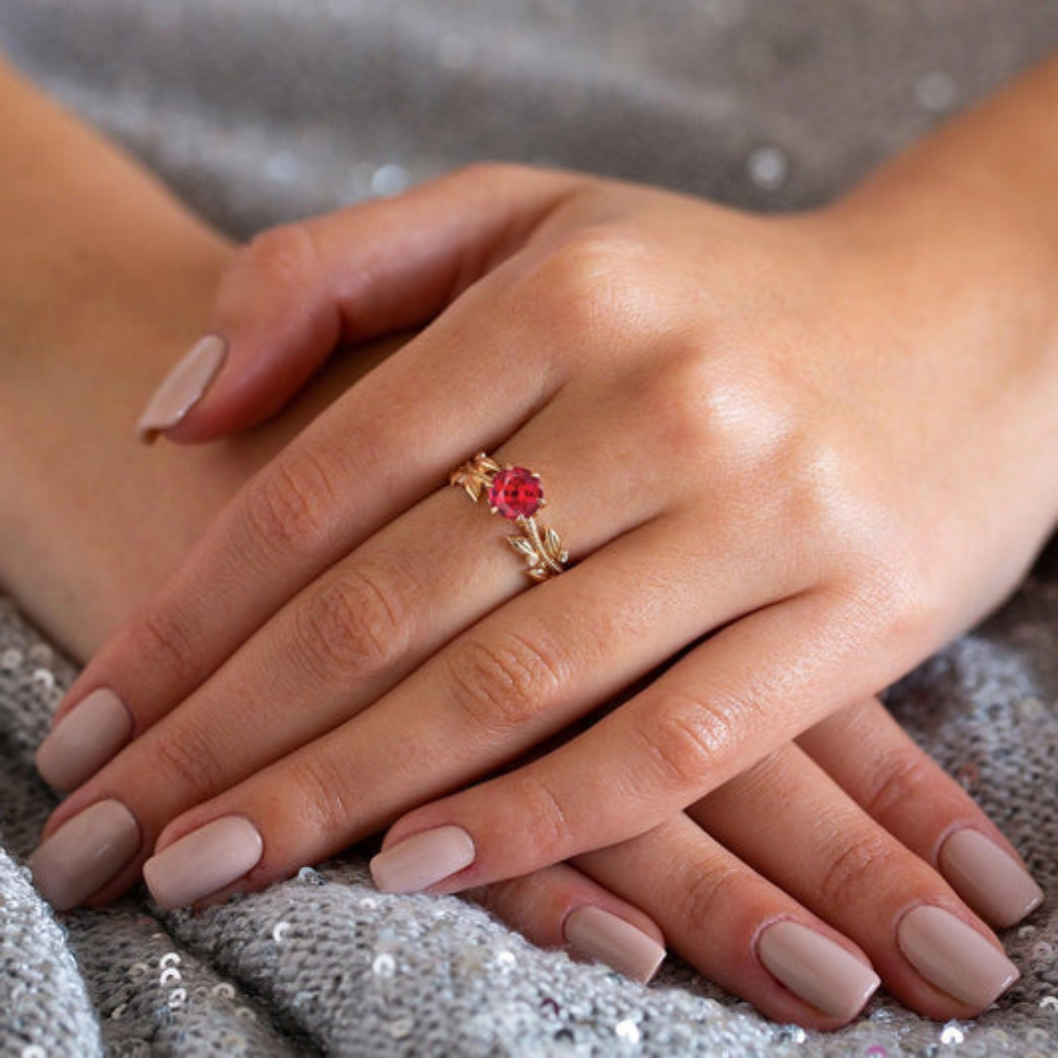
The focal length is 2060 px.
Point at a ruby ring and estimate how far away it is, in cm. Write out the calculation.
Position in the image: (515, 509)
Edge pixels: (475, 457), (560, 572)
Size in pixels = √((560 - 475)² + (572 - 457)²) = 143 px
Physical size ≈ 1.9 cm
Distance = focal length · physical size / size in pixels = 2060 · 1.9 / 143 = 27.4 cm
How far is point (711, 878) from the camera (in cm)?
26.9
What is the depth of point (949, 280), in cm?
32.3
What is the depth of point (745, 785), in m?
0.28
